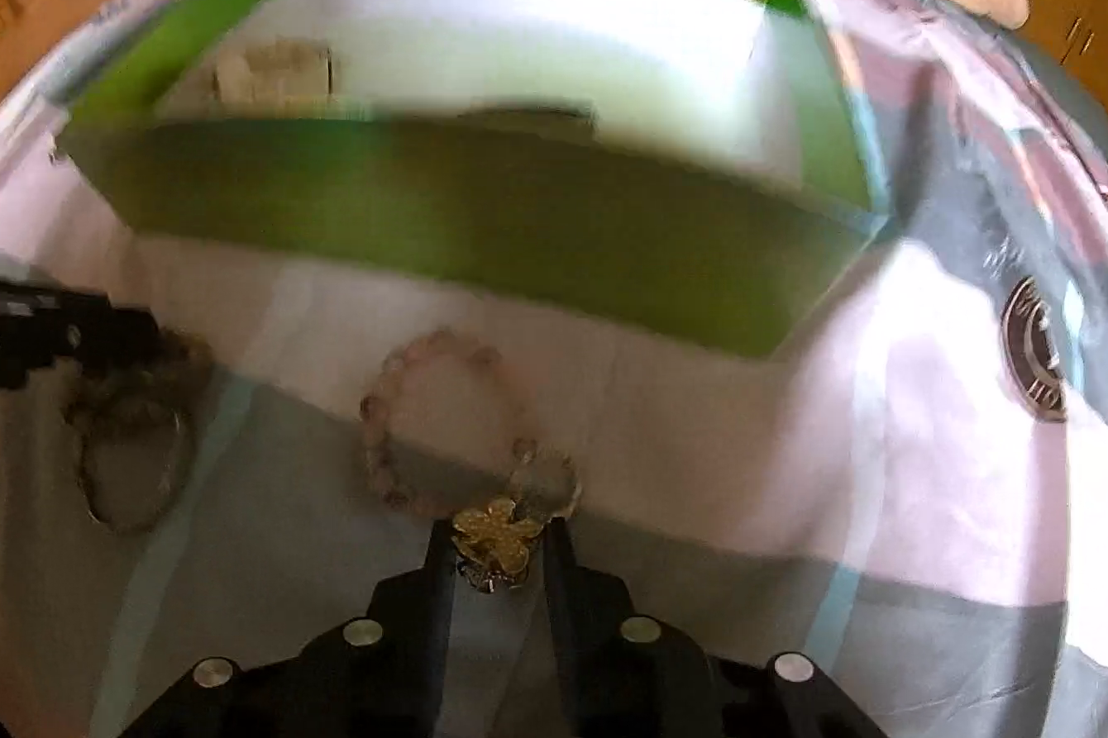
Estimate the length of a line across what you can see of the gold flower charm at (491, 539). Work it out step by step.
Actual size ~ 1.9 cm
Opposite edges: (478, 567), (512, 499)
Size in pixels = sqrt((512 - 478)**2 + (567 - 499)**2) = 76 px
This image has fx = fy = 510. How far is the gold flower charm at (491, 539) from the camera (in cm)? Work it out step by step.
Distance from the camera = focal length * actual size / size in pixels = 510 * 1.9 / 76 = 12.8 cm
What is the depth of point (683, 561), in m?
0.131
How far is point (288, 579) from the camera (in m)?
0.134
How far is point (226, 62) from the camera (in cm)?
16.8
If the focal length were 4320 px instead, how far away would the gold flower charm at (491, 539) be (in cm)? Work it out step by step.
Distance from the camera = focal length * actual size / size in pixels = 4320 * 1.9 / 76 = 108.0 cm
